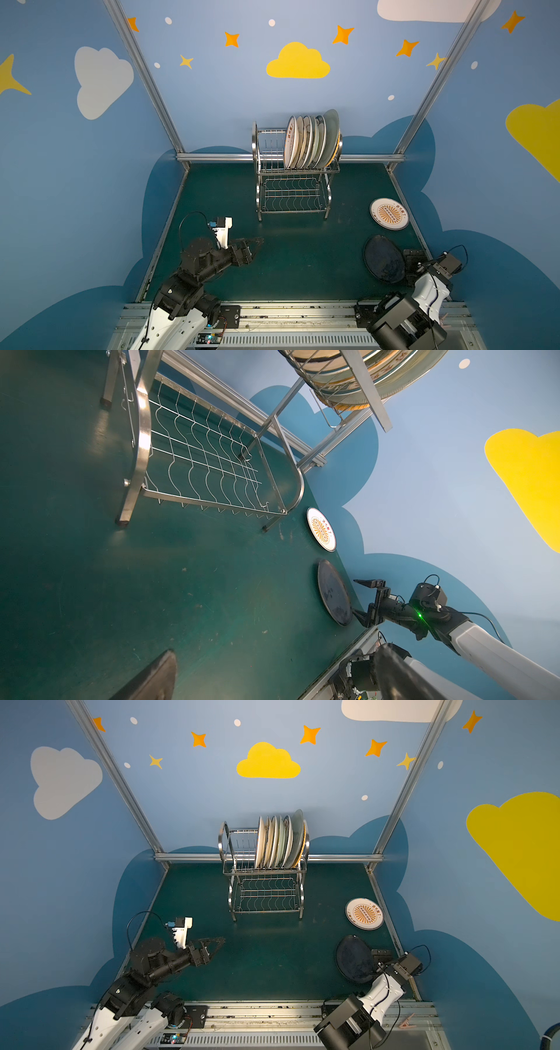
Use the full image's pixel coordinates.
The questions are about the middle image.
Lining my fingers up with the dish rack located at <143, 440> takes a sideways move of 13.9 centimeters to the left.
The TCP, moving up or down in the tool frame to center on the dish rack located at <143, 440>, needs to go 8.1 centimeters up.
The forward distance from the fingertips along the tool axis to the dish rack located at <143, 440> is 16.2 centimeters.
